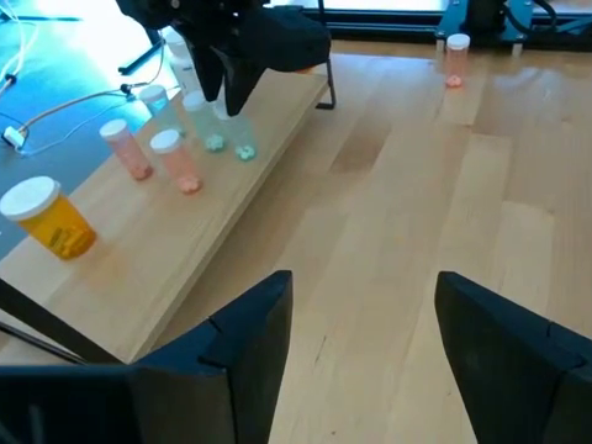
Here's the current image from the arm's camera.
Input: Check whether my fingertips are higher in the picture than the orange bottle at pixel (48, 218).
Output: nope
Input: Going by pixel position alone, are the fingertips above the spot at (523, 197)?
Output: nope
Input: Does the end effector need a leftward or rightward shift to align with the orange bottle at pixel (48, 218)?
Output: left
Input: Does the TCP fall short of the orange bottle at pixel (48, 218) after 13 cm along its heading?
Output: yep
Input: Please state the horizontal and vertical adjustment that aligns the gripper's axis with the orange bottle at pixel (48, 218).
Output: left by 24.7 cm, then down by 5.3 cm
